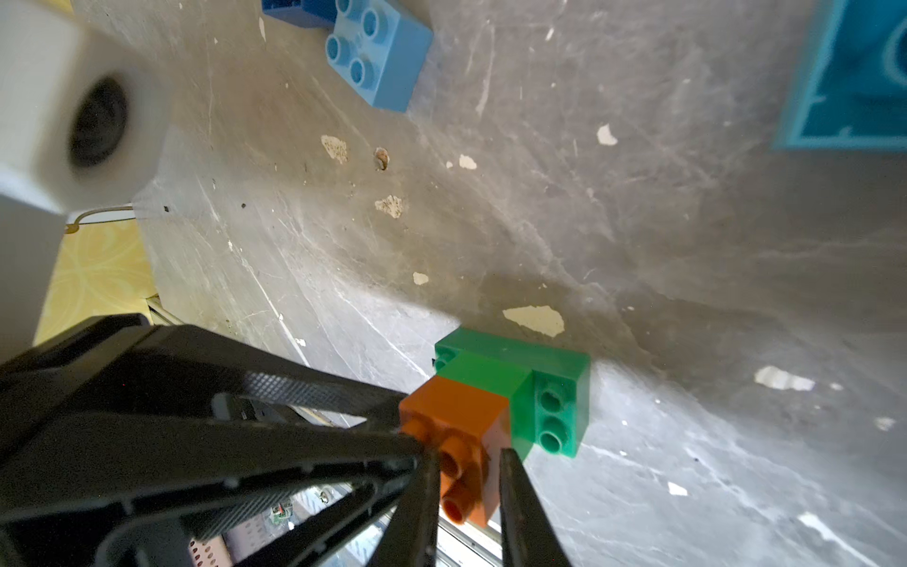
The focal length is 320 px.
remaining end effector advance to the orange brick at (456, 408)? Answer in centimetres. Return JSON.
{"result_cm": 1.0}

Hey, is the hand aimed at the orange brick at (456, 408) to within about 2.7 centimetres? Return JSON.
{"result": true}

